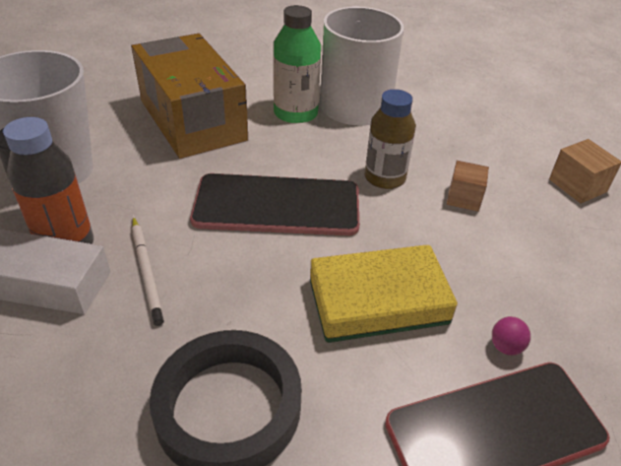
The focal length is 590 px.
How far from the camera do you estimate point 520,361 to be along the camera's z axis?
46.0 cm

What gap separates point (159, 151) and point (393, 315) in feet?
1.070

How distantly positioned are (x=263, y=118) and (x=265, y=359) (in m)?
0.344

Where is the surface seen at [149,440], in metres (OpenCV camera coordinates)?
(-0.108, 0.140, 0.407)

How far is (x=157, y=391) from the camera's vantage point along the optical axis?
16.01 inches

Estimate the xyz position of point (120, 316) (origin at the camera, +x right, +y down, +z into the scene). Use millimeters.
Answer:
(-150, 67, 481)

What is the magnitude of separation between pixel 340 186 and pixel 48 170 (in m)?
0.263

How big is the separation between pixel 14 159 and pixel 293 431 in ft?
0.951

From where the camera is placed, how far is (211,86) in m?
0.605

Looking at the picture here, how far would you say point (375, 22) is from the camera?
69.0cm

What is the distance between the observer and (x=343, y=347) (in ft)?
1.526

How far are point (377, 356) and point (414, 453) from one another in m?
0.086

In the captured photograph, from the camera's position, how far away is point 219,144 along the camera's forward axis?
0.644m

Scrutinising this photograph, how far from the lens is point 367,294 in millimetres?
469

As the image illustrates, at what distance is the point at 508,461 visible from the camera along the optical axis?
1.283 feet

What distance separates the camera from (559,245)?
1.825 ft

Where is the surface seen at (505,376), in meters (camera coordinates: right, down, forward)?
(0.148, 0.109, 0.439)

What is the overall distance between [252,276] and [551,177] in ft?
1.135
